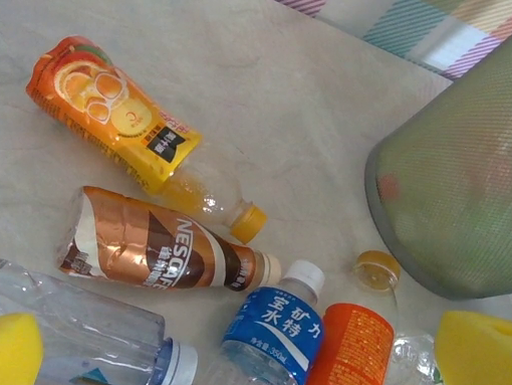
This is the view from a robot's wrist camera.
[request] Which side of the orange juice bottle @ [75, 84] would I tap, right or left as seen in the image, to move it farther from the blue-labelled bottle @ [261, 366]?
[reply] Right.
[request] Should a hand pushing the orange juice bottle @ [75, 84] toward the gripper rest on its left side, camera's view?
[reply] Yes.
